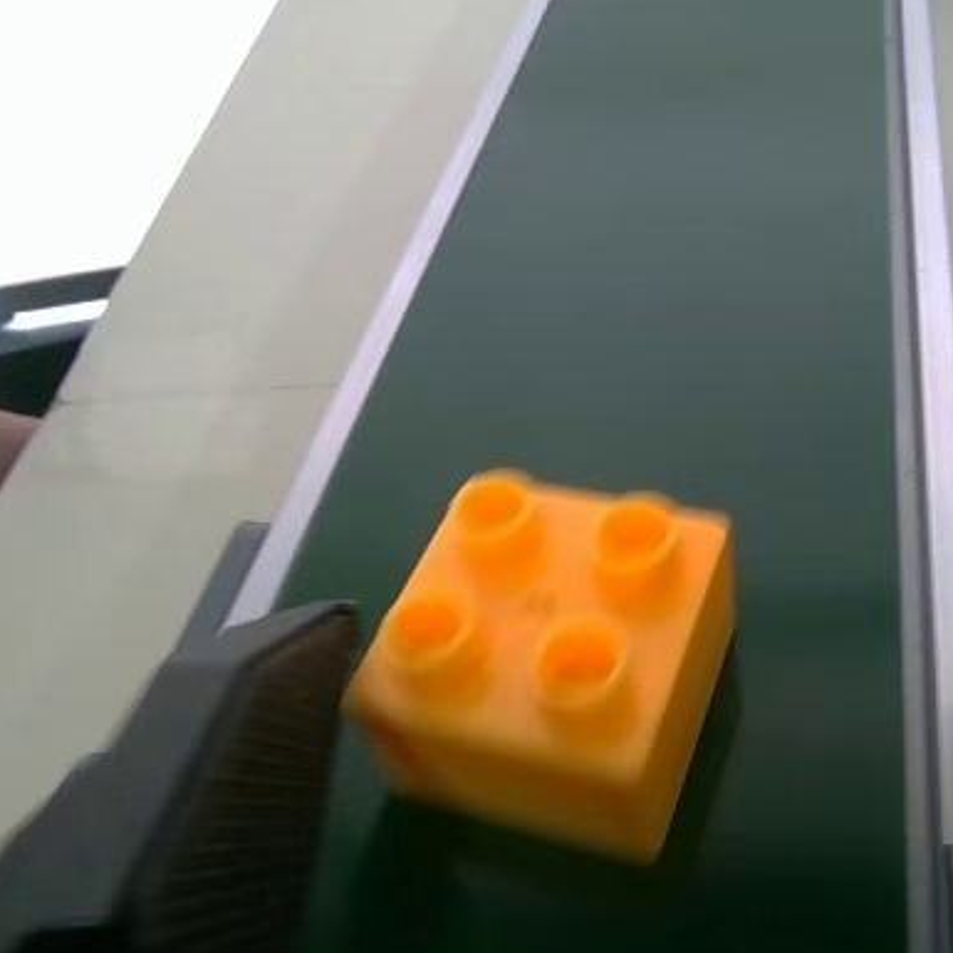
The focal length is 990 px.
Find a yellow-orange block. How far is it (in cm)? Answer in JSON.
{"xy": [528, 691], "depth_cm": 9.1}
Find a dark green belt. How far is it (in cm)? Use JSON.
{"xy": [654, 308], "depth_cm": 15.2}
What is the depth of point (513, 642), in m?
0.095
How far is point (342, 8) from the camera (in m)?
0.428
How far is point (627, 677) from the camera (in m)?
0.087
